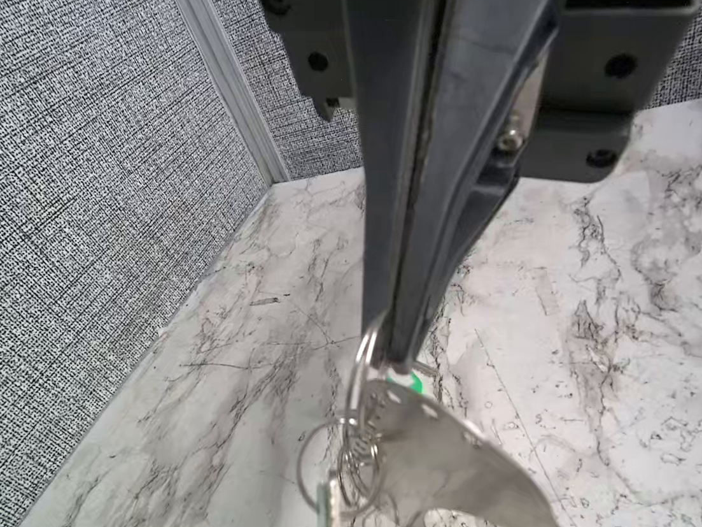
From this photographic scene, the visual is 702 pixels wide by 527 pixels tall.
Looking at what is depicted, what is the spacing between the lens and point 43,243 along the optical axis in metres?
0.48

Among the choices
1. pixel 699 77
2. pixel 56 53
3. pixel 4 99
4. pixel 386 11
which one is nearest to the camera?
pixel 386 11

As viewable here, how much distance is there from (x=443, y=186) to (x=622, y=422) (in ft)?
0.89

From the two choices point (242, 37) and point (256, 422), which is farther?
point (242, 37)

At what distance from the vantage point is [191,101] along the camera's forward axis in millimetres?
702

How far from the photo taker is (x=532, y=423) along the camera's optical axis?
298 mm

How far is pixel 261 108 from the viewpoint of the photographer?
30.80 inches

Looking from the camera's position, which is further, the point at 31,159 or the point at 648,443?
the point at 31,159

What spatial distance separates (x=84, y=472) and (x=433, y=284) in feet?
1.56

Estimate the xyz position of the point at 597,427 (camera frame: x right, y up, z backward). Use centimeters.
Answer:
(16.1, -10.1, -28.2)

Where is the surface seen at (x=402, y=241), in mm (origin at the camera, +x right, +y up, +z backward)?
(10, 4, -90)

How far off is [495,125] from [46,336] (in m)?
0.55

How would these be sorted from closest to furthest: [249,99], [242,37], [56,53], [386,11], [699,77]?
[386,11]
[56,53]
[699,77]
[242,37]
[249,99]

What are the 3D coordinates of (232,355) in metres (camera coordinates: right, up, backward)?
(-0.134, -0.099, -0.465)

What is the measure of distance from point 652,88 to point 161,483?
0.42 metres

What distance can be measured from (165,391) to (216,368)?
0.06 m

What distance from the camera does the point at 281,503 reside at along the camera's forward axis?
313mm

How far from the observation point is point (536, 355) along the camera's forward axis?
1.110ft

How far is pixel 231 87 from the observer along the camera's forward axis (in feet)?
2.50

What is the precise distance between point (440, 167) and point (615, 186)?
446 mm

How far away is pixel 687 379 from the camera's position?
0.946 feet

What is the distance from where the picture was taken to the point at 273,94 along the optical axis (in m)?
0.76

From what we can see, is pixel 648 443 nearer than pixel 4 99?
Yes
